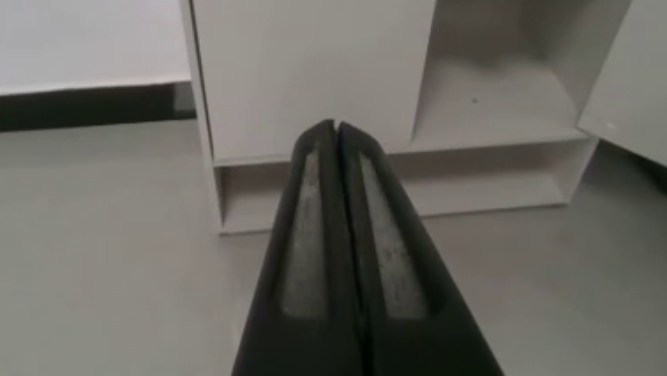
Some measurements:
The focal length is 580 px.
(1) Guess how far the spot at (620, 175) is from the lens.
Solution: 38.8 inches
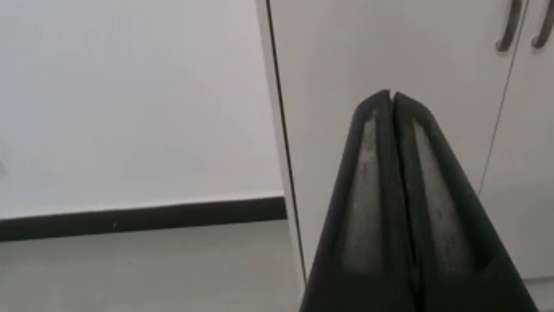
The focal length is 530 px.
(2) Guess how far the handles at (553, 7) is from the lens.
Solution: 19.1 inches
